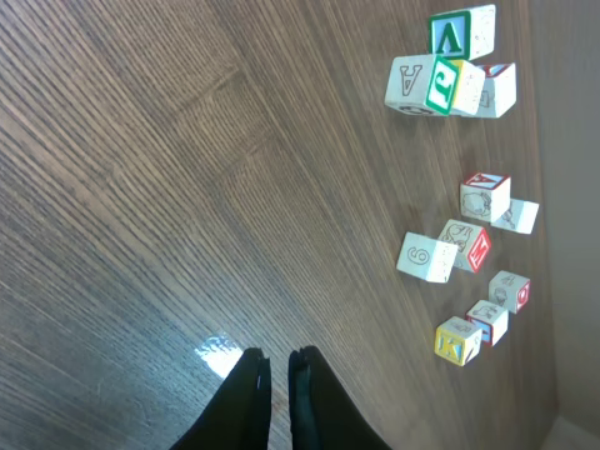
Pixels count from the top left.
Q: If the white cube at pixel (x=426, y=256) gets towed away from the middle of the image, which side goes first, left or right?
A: right
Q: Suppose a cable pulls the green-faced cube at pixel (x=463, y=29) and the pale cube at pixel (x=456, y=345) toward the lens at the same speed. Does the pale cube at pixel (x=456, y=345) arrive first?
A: no
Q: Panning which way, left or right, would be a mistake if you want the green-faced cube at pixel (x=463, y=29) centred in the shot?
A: left
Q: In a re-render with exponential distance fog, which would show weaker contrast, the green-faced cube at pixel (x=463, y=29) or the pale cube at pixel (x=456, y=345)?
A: the pale cube
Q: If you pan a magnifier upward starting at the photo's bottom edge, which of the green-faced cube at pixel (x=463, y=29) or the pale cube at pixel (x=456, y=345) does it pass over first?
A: the pale cube
